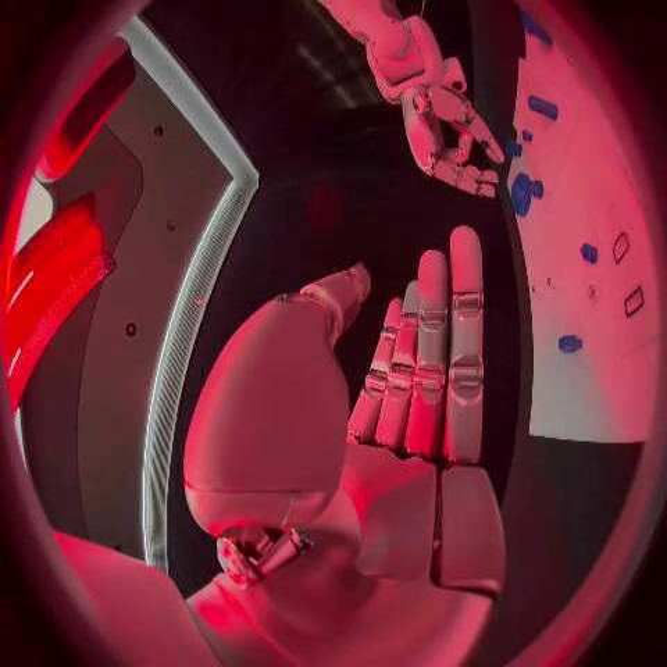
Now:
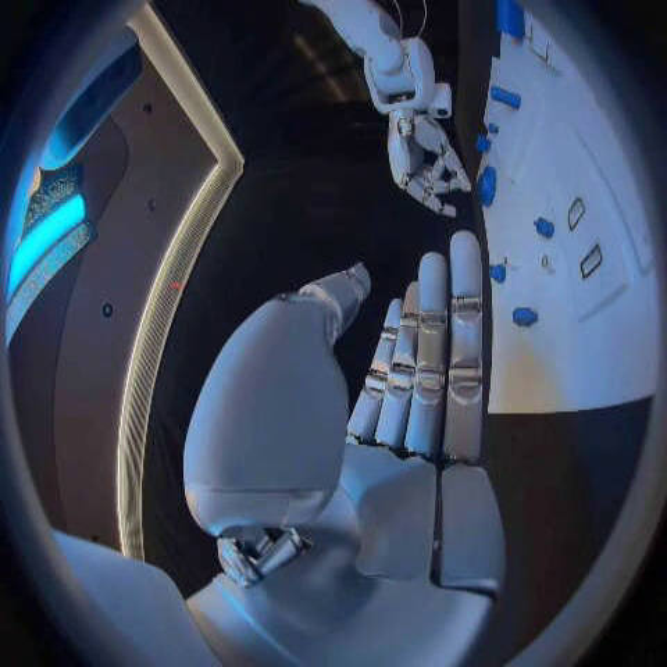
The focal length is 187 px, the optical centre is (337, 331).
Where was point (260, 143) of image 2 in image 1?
[274, 157]
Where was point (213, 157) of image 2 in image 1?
[227, 174]
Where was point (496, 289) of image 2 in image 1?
[537, 310]
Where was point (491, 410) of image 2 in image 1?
[530, 433]
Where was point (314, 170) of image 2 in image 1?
[331, 180]
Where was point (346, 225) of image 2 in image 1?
[369, 236]
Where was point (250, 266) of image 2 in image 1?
[272, 281]
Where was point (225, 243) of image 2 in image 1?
[245, 259]
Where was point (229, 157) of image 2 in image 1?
[244, 173]
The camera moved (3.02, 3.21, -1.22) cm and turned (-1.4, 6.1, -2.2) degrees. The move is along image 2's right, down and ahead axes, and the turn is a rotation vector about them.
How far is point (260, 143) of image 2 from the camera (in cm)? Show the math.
Same point in image 1: (274, 157)
Lens distortion: too large to triangulate
Depth ~ 140.9 cm
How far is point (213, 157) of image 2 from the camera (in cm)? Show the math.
Same point in image 1: (227, 174)
Lens distortion: too large to triangulate
Depth ~ 130.2 cm
